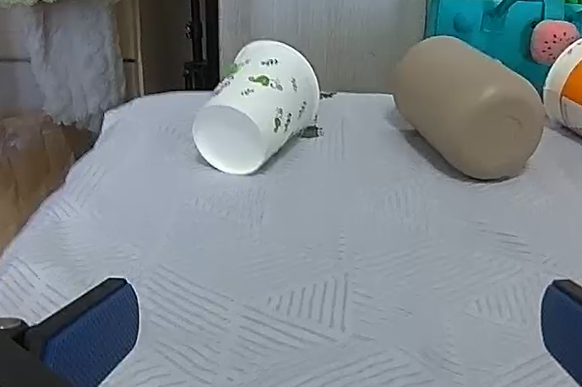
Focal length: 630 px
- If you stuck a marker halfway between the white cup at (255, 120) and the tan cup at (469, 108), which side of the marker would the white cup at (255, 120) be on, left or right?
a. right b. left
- b
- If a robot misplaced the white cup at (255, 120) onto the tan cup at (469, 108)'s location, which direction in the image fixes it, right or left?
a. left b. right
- a
